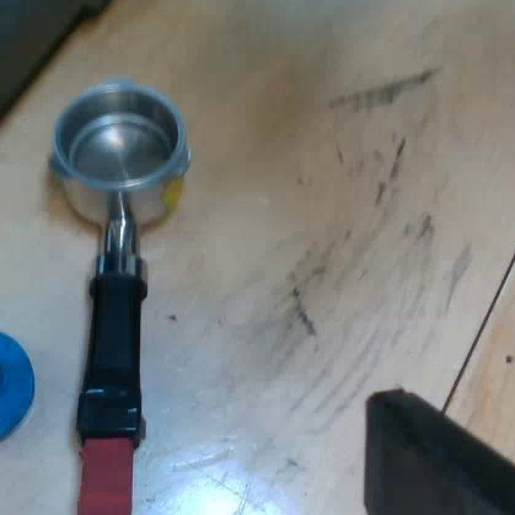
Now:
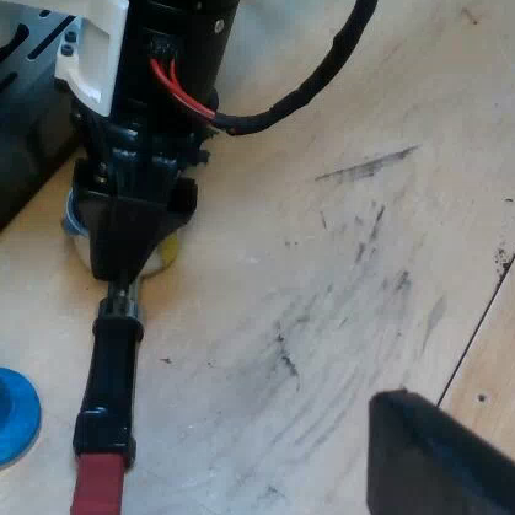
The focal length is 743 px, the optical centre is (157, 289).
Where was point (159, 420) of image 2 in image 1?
[166, 387]
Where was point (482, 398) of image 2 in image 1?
[510, 359]
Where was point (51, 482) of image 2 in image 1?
[49, 458]
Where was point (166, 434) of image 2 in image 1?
[175, 402]
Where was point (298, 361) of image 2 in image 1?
[315, 319]
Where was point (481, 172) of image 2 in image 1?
[506, 102]
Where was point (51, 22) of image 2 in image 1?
out of view
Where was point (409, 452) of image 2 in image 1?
on the gripper
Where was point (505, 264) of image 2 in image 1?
out of view
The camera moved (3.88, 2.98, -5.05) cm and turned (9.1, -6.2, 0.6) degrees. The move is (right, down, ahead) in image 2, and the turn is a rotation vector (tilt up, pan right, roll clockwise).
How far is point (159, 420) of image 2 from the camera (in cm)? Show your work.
Same point in image 1: (166, 387)
Lens distortion: small
With the camera's turn undone = (166, 387) rotated by (-9.1, 6.2, -0.6) degrees = (250, 511)
Shift in x = 250 - 159 = 91 px
Pixels from centre = 250 - 157 = 93 px
Depth = (focal length * move right - pixels from centre * move ahead) / shift = (743 * 3.88 - 93 * (-5.05)) / 91 = (2882.84 - (-469.65)) / 91 = 3352.49 / 91 = 36.8 cm
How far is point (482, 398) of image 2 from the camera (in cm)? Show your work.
Same point in image 1: (510, 359)
Lens distortion: small
With the camera's turn undone = (510, 359) rotated by (-9.1, 6.2, -0.6) degrees = (628, 485)
Shift in x = 628 - 482 = 146 px
Pixels from centre = 628 - 157 = 471 px
Depth = (focal length * move right - pixels from centre * move ahead) / shift = (743 * 3.88 - 471 * (-5.05)) / 146 = (2882.84 - (-2378.55)) / 146 = 5261.39 / 146 = 36.0 cm
